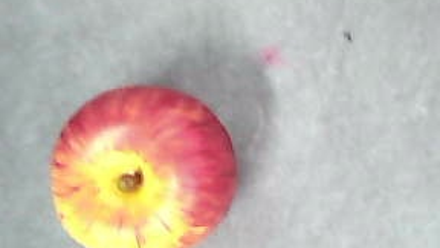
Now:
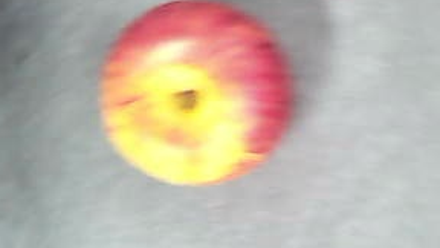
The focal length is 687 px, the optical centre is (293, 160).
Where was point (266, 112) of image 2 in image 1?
[204, 187]
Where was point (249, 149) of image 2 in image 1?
[192, 223]
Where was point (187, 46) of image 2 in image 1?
[123, 132]
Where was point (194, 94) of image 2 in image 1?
[137, 175]
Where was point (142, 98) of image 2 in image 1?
[88, 184]
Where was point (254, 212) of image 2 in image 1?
out of view
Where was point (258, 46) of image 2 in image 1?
[191, 126]
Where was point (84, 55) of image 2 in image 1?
[42, 143]
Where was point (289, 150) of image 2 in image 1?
[242, 217]
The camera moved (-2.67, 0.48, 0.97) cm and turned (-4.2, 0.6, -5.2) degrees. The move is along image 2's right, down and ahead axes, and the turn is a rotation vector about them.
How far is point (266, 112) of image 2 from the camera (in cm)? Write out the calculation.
Same point in image 1: (204, 187)
Lens distortion: small
Without the rotation = (204, 187) rotated by (4.2, -0.6, 5.2) degrees = (197, 128)
Shift in x = 197 - 266 = -69 px
Pixels from centre = 197 - 293 = -96 px
Depth = (focal length * move right - pixels from centre * move ahead) / shift = (687 * (-2.67) - (-96) * 0.97) / (-69) = (-1834.29 - (-93.12)) / (-69) = -1741.17 / (-69) = 25.2 cm
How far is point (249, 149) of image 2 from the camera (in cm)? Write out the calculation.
Same point in image 1: (192, 223)
Lens distortion: small
Without the rotation = (192, 223) rotated by (4.2, -0.6, 5.2) degrees = (182, 163)
Shift in x = 182 - 249 = -67 px
Pixels from centre = 182 - 293 = -111 px
Depth = (focal length * move right - pixels from centre * move ahead) / shift = (687 * (-2.67) - (-111) * 0.97) / (-67) = (-1834.29 - (-107.67)) / (-67) = -1726.62 / (-67) = 25.8 cm
